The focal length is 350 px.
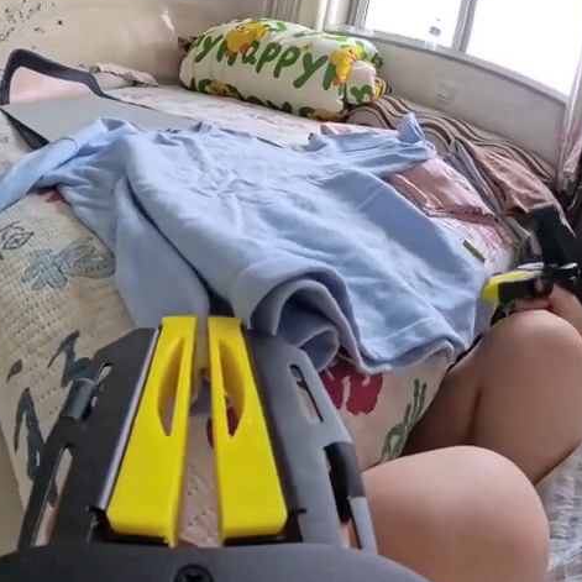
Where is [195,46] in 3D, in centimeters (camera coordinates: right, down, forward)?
(-43.0, -131.8, 155.8)

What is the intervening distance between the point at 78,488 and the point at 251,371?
2.13 inches

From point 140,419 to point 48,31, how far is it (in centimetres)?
221.0

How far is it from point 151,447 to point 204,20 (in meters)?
2.669

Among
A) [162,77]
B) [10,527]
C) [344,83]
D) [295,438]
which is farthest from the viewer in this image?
[162,77]

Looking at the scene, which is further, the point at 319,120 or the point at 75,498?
the point at 319,120

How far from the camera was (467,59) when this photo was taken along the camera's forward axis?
4.870 ft

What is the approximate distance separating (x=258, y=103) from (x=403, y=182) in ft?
4.003

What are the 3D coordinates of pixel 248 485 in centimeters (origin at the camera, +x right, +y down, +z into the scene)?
(-0.7, 4.0, 6.5)

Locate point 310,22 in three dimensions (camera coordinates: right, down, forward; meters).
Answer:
(0.210, -1.581, 1.754)

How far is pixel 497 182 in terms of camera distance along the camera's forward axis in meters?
0.821

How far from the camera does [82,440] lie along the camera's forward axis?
0.064 meters

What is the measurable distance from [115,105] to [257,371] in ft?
3.891

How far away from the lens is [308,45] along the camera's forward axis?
55.02 inches

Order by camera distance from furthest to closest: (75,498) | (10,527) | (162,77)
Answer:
(162,77)
(10,527)
(75,498)

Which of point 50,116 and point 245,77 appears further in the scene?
point 245,77

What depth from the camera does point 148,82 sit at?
1528 millimetres

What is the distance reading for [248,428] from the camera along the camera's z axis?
7.8 cm

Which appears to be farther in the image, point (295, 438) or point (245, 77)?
point (245, 77)

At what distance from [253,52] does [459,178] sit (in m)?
1.237

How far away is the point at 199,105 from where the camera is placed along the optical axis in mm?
1189

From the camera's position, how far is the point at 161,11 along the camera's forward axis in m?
1.677

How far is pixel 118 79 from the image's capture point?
4.530 feet
